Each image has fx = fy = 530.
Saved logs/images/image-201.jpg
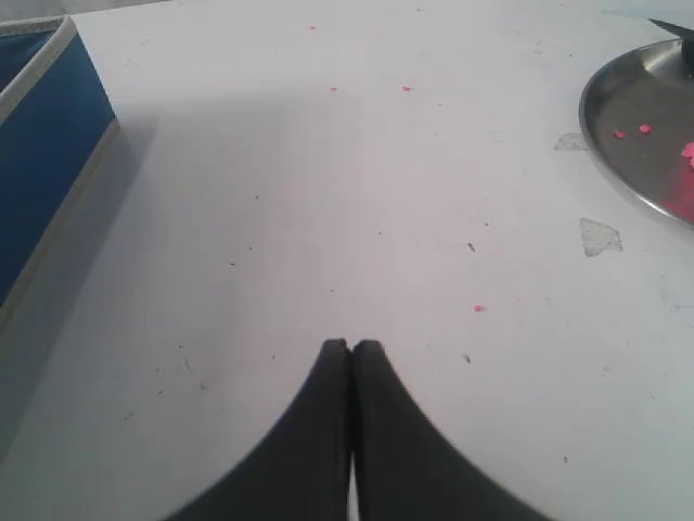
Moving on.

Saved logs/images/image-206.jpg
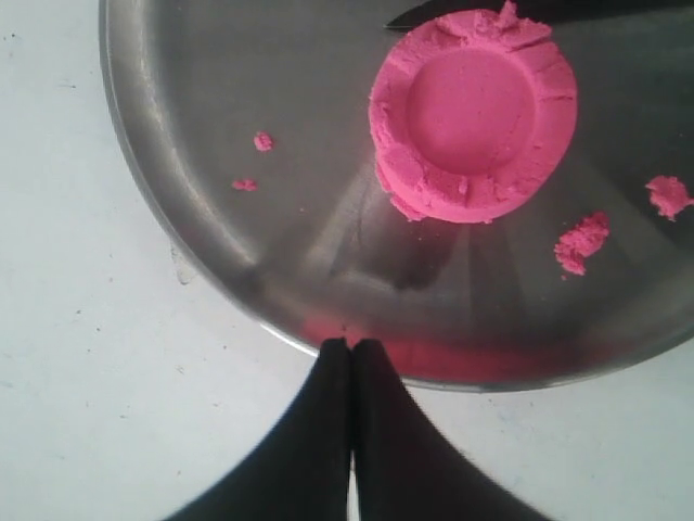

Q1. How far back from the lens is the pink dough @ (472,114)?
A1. 163 mm

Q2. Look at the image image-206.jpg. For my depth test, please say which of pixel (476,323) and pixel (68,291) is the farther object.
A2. pixel (68,291)

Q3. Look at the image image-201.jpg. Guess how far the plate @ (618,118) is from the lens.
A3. 382 mm

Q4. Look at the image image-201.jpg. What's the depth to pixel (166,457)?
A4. 237 mm

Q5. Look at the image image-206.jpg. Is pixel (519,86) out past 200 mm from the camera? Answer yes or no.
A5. no

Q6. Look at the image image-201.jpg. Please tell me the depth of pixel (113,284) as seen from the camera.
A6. 313 mm

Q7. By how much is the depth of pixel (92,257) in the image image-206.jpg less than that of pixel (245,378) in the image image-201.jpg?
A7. 47 mm

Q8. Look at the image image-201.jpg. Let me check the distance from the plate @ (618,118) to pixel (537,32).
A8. 158 mm

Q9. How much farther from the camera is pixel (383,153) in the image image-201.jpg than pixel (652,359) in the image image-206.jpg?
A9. 203 mm

